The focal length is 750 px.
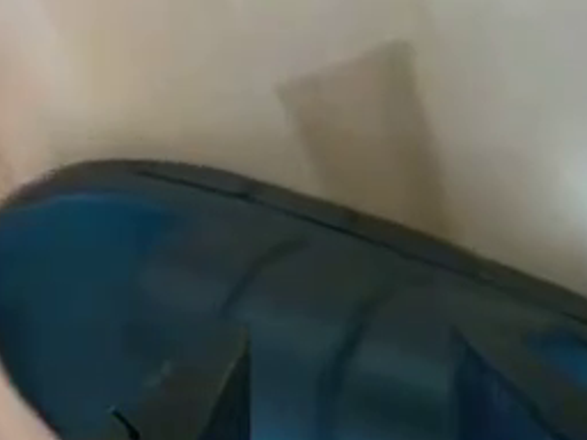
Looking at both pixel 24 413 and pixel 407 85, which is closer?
pixel 407 85

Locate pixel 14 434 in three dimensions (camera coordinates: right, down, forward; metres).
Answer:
(-0.093, 0.072, 0.246)

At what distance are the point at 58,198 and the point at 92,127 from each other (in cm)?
2.2

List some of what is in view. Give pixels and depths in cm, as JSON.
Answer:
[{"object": "black slide", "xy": [301, 303], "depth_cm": 14.7}]

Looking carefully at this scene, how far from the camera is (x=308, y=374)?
5.61 inches

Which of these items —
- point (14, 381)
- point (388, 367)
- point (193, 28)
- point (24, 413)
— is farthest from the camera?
point (24, 413)

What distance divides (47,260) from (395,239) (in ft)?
0.28

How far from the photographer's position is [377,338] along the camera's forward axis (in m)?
0.14

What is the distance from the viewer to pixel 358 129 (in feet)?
0.53

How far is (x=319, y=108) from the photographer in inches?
6.39

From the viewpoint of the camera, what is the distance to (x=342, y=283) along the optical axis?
0.488 ft

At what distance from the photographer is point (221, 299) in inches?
6.02

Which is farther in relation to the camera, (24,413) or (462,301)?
(24,413)

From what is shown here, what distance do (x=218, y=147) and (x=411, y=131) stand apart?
0.05 meters

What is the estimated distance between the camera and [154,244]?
0.540ft

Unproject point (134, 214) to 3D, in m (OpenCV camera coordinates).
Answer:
(-0.036, -0.001, 0.166)

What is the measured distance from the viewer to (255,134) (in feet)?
0.56

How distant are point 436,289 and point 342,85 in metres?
0.05
